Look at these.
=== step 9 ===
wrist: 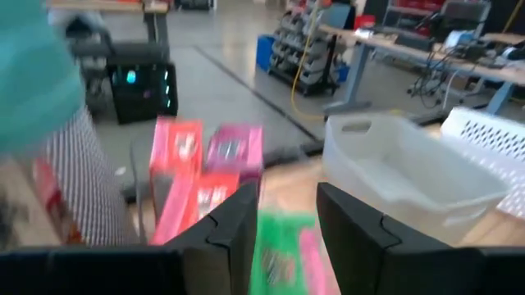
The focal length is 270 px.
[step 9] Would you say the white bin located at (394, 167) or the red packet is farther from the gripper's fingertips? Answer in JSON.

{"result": "white bin"}

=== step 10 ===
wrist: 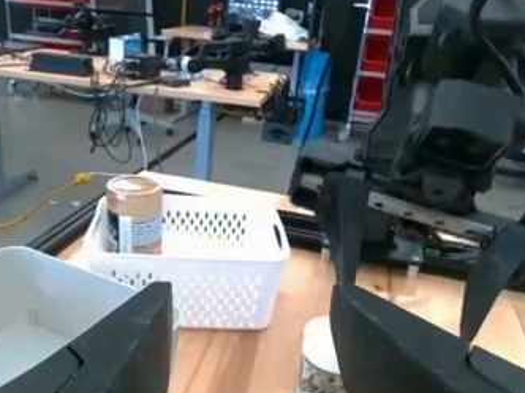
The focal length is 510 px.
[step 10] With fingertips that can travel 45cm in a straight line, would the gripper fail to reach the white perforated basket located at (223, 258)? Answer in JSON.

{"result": false}

